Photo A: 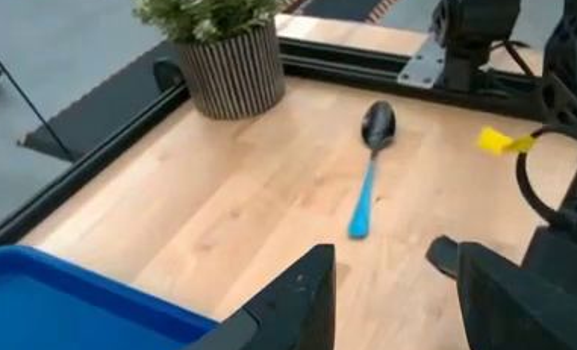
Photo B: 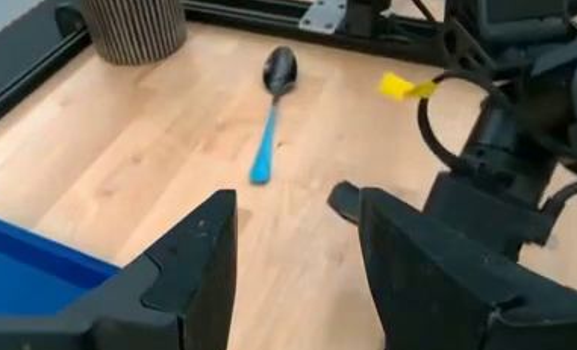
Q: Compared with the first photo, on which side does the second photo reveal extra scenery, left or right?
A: right
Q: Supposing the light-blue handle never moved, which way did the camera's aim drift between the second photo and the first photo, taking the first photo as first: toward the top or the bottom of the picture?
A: the bottom
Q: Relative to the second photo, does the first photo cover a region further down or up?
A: up
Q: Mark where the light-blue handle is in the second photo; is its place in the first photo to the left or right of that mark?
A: right
